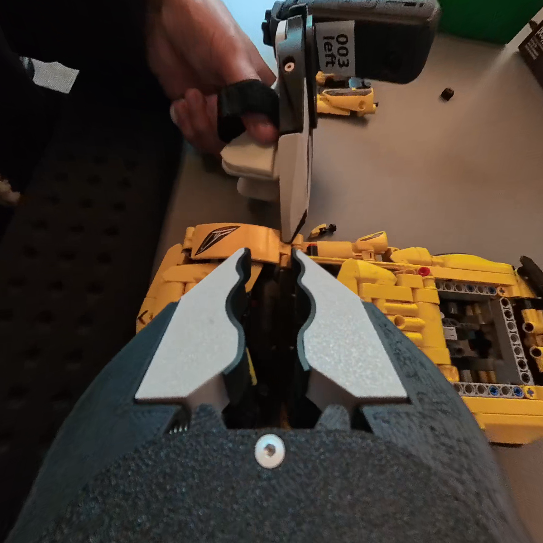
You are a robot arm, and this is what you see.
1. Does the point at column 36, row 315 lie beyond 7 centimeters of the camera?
yep
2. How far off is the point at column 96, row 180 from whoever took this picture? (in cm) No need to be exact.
It's roughly 20 centimeters from the lens.
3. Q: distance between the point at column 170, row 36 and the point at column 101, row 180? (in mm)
Close to 113 millimeters.
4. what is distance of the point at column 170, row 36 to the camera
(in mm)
180 millimeters from the camera.
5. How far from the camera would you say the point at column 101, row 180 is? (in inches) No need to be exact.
Maybe 8 inches.
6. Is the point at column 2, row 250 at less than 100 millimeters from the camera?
nope
